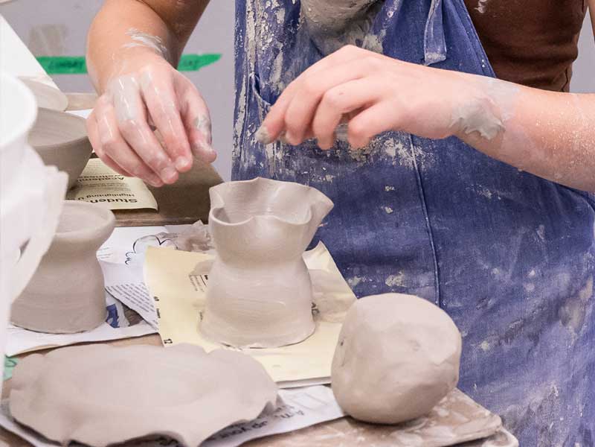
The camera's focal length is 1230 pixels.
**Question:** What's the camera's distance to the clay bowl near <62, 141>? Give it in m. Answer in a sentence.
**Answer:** Along the camera's viewing axis, the clay bowl near <62, 141> is 1.176 m out.

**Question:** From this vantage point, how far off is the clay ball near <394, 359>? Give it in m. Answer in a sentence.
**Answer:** The clay ball near <394, 359> sits 0.842 m from the camera.

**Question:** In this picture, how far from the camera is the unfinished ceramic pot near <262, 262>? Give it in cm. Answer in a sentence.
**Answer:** From where the picture was taken, the unfinished ceramic pot near <262, 262> is about 94.3 cm away.

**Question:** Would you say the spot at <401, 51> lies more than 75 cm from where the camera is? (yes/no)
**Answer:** Yes.

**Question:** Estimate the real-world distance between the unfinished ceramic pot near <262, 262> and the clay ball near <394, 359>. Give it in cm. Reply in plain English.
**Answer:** Straight-line distance, the unfinished ceramic pot near <262, 262> to the clay ball near <394, 359>: 15.2 cm.

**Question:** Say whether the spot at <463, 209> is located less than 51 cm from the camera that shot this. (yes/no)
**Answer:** No.

